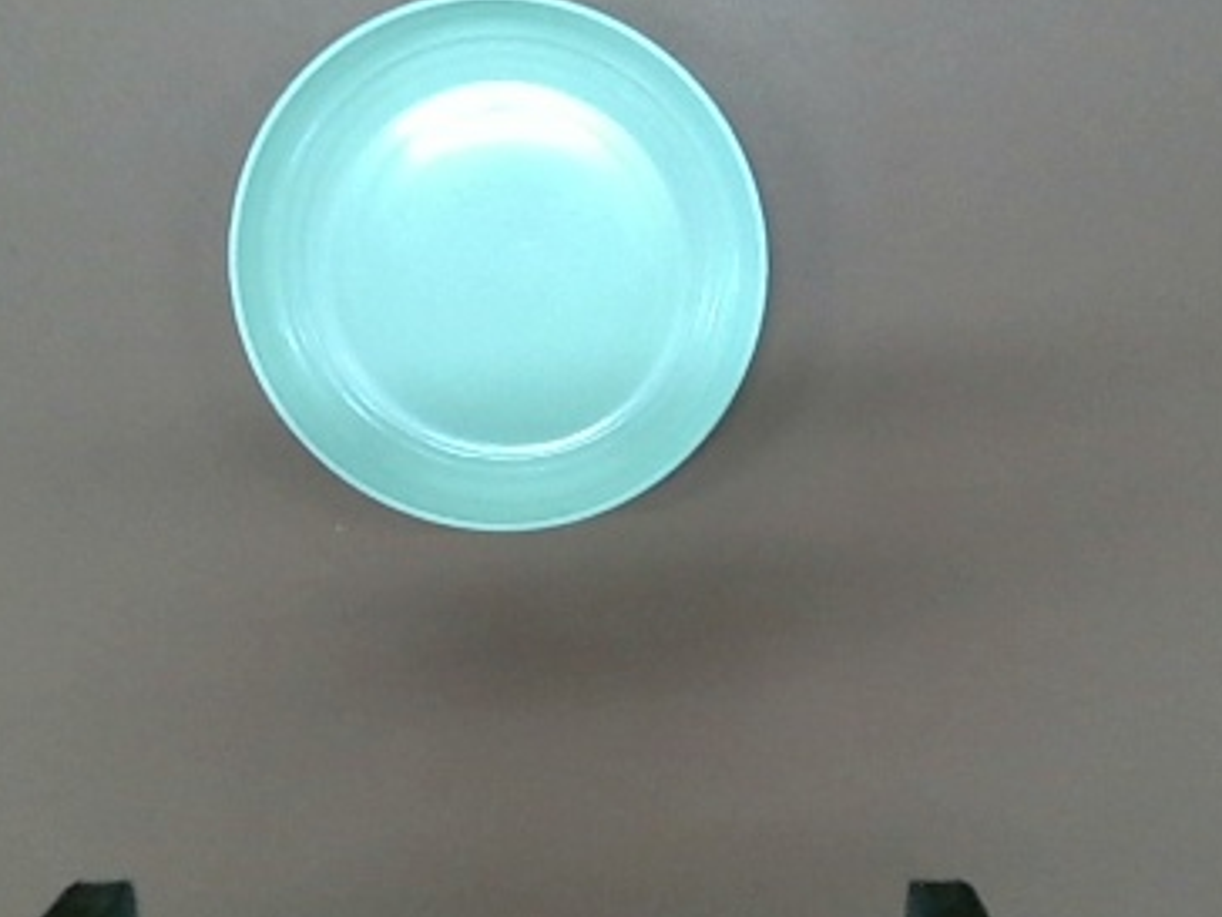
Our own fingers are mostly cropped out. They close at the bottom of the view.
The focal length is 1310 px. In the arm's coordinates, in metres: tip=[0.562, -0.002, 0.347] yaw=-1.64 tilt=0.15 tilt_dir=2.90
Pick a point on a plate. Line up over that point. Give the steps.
Plate: at (505, 243)
Spot straight below the gripper: (603, 368)
Error right in the image ~ -0.037 m
Error up in the image ~ 0.050 m
Image right, in the arm's axes = (cos(yaw), sin(yaw)) = (cos(-1.64), sin(-1.64)) = (-0.069, -0.998)
Image up, in the arm's axes = (-sin(yaw), cos(yaw)) = (0.998, -0.069)
Move = error right * image right + error up * image up = -0.037 * (-0.069, -0.998) + 0.050 * (0.998, -0.069) = (0.052, 0.033) m
New position = tip + move = (0.562, -0.002) + (0.052, 0.033) = (0.614, 0.031) m
Distance to move = sqrt(0.052**2 + 0.033**2) = 0.062 m
Lined up already (within 0.02 m)? 0.062 >= 0.02, so no
